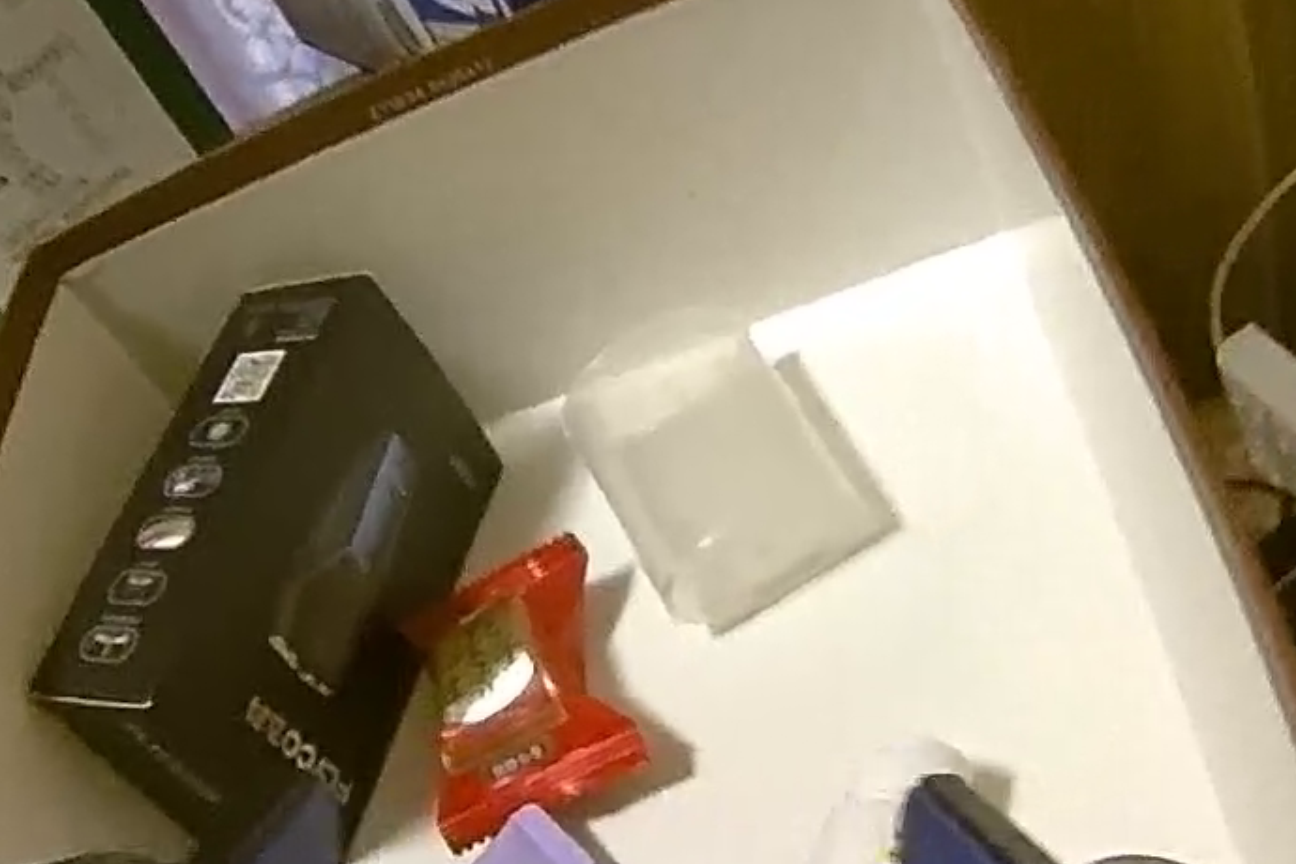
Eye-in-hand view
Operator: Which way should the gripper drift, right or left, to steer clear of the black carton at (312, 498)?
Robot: Right
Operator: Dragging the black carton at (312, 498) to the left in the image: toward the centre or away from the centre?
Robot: Away from the centre
